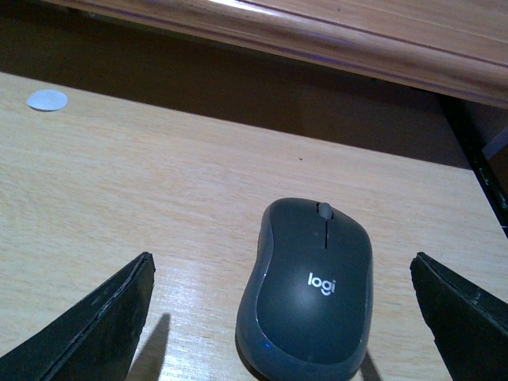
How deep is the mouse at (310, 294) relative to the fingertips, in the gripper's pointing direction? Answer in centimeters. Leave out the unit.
1

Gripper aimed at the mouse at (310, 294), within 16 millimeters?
no

